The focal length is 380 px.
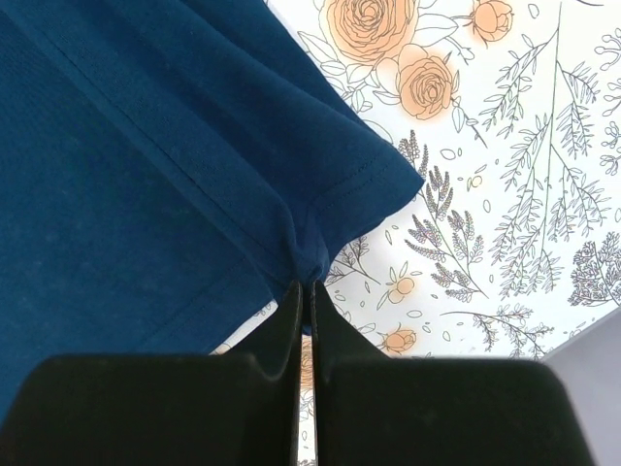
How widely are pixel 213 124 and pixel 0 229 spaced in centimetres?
10.6

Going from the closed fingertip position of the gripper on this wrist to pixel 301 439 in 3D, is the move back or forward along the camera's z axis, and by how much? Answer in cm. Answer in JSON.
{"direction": "back", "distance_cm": 7.7}

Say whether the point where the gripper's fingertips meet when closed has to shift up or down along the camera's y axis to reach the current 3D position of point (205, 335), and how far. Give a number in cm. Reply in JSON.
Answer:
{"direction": "down", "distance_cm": 3.4}

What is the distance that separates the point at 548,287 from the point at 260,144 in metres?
0.199

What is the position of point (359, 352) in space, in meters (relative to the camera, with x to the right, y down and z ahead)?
(0.010, 0.024, 0.080)

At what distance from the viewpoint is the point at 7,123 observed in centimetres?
15.0

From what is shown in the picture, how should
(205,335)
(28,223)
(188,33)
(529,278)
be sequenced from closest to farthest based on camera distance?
(188,33) → (28,223) → (205,335) → (529,278)

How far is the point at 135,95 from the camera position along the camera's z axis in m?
0.150

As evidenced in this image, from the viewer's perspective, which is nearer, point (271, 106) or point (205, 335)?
point (271, 106)

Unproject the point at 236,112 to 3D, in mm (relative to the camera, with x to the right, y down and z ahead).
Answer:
(-31, -52, 159)

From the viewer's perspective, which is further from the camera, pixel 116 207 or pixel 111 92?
pixel 116 207

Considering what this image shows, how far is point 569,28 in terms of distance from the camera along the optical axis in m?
0.175

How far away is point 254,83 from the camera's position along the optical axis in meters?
0.154

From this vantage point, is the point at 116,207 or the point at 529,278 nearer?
the point at 116,207

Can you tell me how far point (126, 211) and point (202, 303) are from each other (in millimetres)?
60

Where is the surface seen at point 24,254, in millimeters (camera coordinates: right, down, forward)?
(-131, 8, 173)

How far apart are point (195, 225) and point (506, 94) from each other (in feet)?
0.531

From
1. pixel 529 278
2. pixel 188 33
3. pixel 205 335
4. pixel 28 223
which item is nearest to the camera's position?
pixel 188 33

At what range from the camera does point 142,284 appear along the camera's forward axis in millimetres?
190

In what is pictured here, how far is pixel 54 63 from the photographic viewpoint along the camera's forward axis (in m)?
0.142

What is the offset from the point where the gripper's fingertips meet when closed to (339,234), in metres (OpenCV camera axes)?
(0.015, -0.021, 0.036)

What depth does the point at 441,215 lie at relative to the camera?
202 mm

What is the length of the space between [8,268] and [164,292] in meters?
0.069

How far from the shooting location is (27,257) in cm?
17.4

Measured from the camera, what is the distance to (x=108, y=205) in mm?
170

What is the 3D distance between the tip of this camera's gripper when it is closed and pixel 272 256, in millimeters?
20
